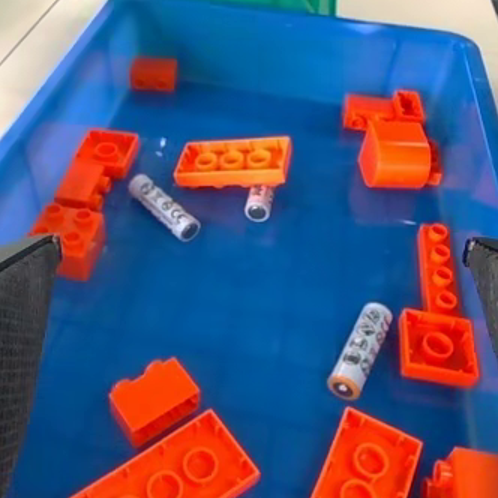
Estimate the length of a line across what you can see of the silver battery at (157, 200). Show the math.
True span ≈ 4.6 cm
Endpoints: (133, 178), (194, 235)
Span in the image = √((194 − 133)² + (235 − 178)²) = 83 px
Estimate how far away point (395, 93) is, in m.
0.368
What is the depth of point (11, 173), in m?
0.270
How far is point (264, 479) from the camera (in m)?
0.219
